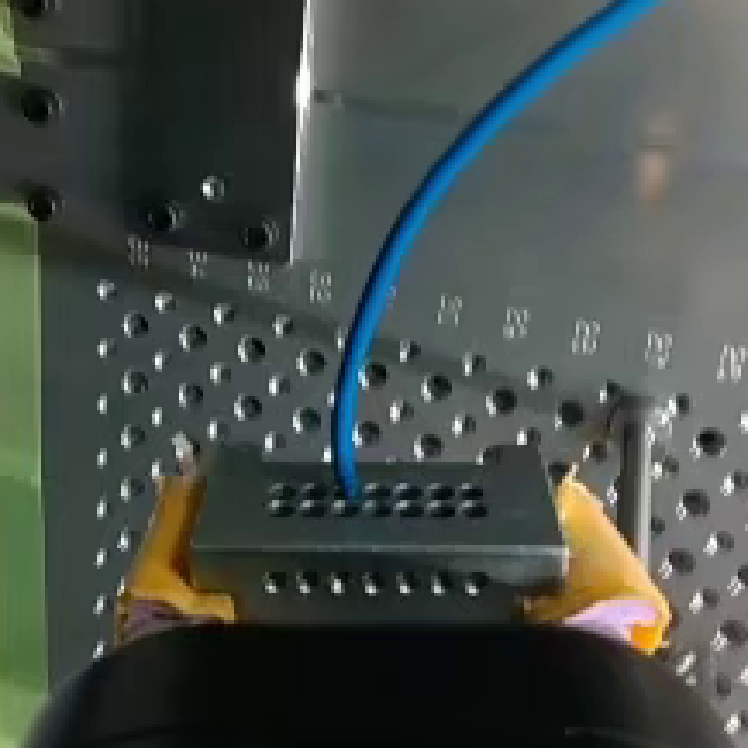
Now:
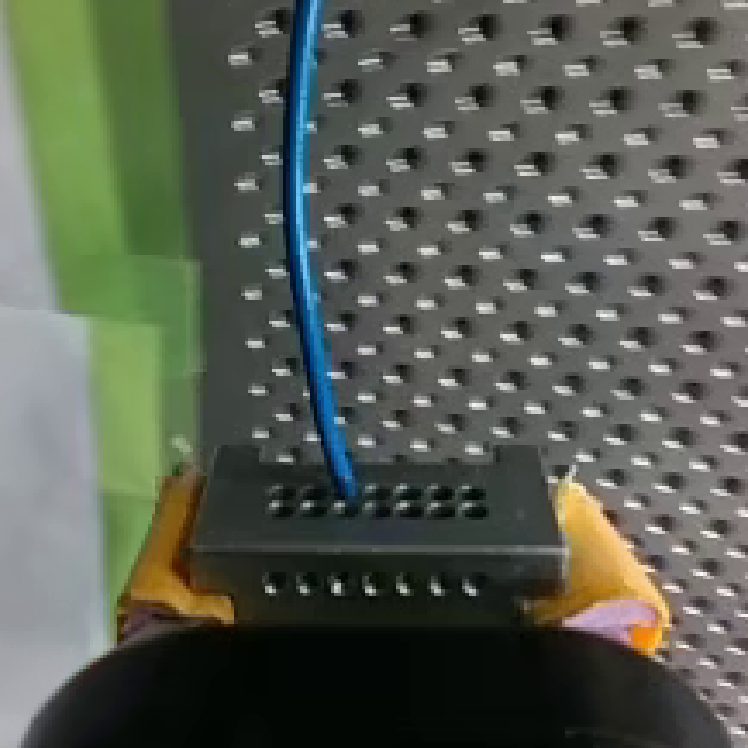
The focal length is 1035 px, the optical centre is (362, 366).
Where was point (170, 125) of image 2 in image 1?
[46, 592]
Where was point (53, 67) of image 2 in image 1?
out of view
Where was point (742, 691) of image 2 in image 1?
out of view
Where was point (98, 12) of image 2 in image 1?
out of view
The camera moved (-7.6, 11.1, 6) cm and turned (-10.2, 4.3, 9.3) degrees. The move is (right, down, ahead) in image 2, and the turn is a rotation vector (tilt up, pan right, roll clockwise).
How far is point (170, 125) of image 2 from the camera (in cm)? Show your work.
Same point in image 1: (46, 592)
Lens distortion: small
Corrected for the turn = (46, 592) rotated by (10.2, -4.3, -9.3) degrees = (-5, 462)
Shift in y = 462 - 125 = 337 px
Pixels from centre = 462 - 366 = 96 px
Depth = (focal length * move down - pixels from centre * move ahead) / shift = (1035 * 11.1 - 96 * 6) / 337 = (11488.5 - 576) / 337 = 10912.5 / 337 = 32.4 cm
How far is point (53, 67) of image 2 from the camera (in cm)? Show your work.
Same point in image 1: out of view, so can't triangulate
Estimated depth ~ 32.1 cm
